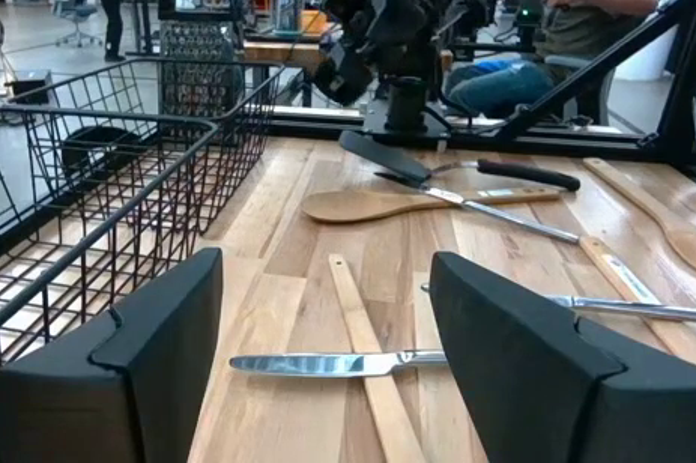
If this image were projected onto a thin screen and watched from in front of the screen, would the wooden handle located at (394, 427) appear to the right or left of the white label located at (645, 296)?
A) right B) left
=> B
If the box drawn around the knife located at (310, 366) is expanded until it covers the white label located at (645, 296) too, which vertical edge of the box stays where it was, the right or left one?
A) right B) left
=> B
